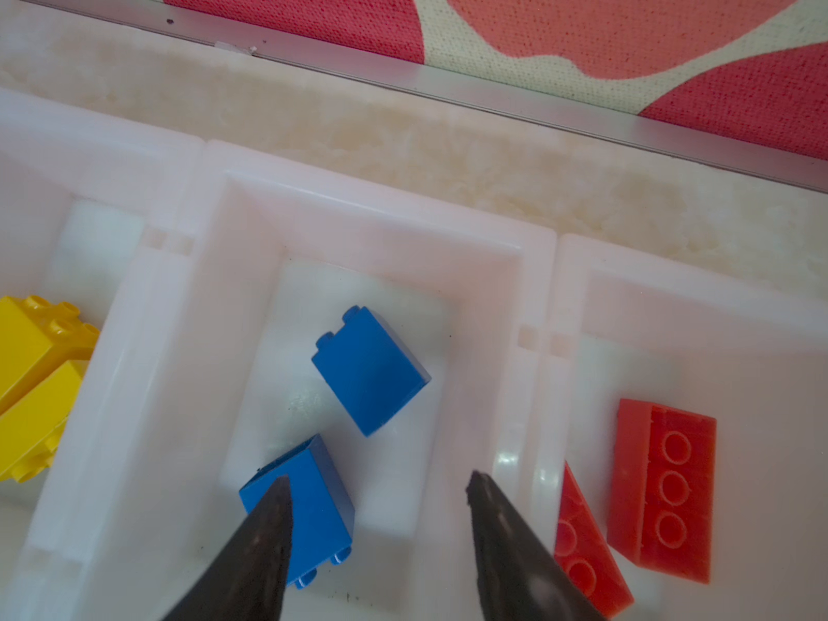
Input: If this photo is mirrored horizontally, which side of the blue square lego at (373, 373) will the yellow brick at (29, 335) be on, left or right?
A: left
B: right
Output: B
Input: If you stood beside the camera facing the same way as the lens, which side is the yellow brick at (29, 335) on, right or left?
A: left
B: right
Output: A
Input: Would the yellow cube at (15, 447) get closer to the centre if the camera's view shifted right?
A: no
B: yes
Output: A
